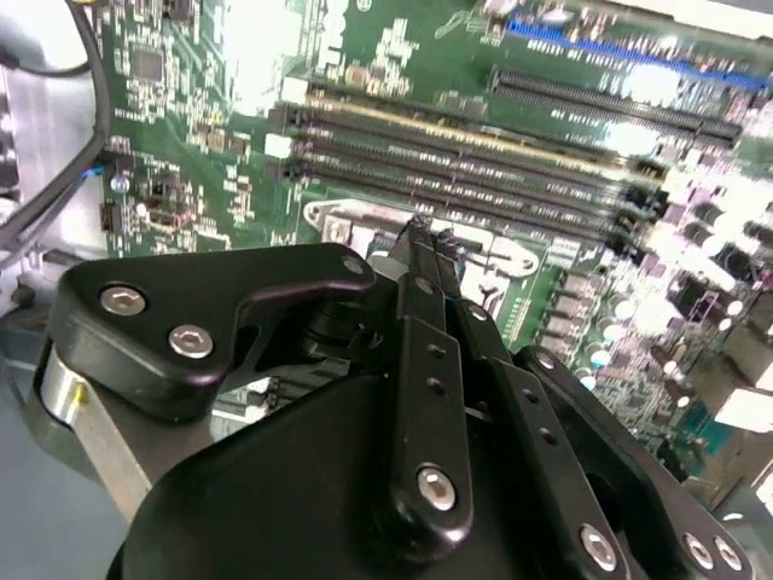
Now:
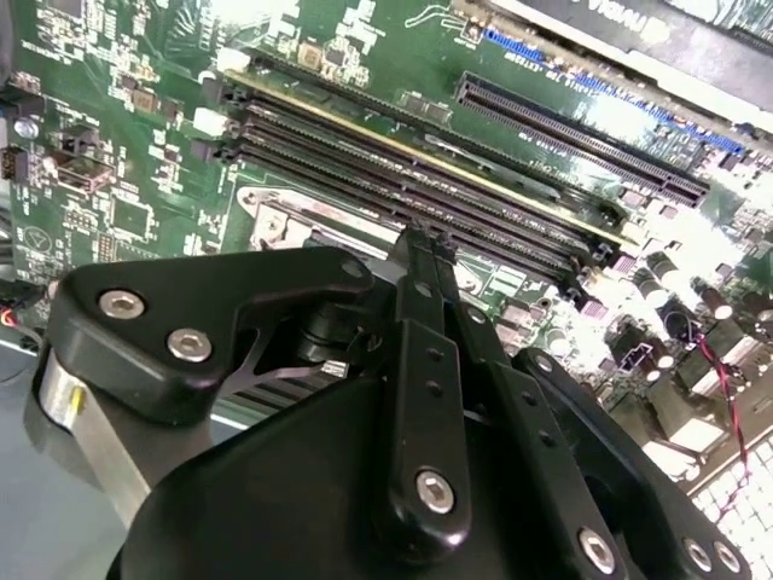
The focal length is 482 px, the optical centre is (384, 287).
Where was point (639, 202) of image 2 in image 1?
[677, 155]
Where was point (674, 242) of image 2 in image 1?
[719, 187]
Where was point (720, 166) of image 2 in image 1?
[749, 107]
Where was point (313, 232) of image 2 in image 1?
[376, 235]
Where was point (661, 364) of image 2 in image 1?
[730, 311]
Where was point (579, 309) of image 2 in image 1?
[637, 267]
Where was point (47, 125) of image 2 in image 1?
[136, 178]
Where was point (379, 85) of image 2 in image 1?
[419, 90]
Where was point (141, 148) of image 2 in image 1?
[217, 184]
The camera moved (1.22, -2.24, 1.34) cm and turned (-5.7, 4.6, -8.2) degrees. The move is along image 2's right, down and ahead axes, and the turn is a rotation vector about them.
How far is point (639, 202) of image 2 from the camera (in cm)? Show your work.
Match in image 1: (677, 155)
Lens distortion: small
Corrected for the turn = (677, 155) rotated by (5.7, -4.6, 8.2) degrees = (652, 150)
Parallax in y = 150 − 202 = -52 px
Pixels from centre = 150 − 287 = -137 px
Depth = (focal length × move down − pixels from centre × move ahead) ÷ parallax = (482 × (-2.24) − (-137) × 1.34) ÷ (-52) = (-1079.68 − (-183.58)) ÷ (-52) = -896.1 ÷ (-52) = 17.2 cm
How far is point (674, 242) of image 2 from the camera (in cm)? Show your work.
Match in image 1: (719, 187)
Lens distortion: small
Corrected for the turn = (719, 187) rotated by (5.7, -4.6, 8.2) degrees = (684, 188)
Parallax in y = 188 − 242 = -54 px
Pixels from centre = 188 − 287 = -99 px
Depth = (focal length × move down − pixels from centre × move ahead) ÷ parallax = (482 × (-2.24) − (-99) × 1.34) ÷ (-54) = (-1079.68 − (-132.66)) ÷ (-54) = -947.02 ÷ (-54) = 17.5 cm
